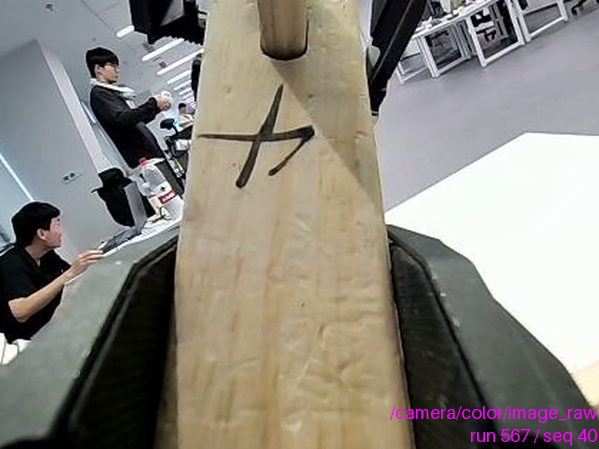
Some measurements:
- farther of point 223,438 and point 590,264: point 590,264
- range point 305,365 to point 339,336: 8 millimetres
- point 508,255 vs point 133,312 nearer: point 133,312
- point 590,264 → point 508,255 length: 94 millimetres
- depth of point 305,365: 73 millimetres
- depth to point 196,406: 71 millimetres
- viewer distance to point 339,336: 75 millimetres
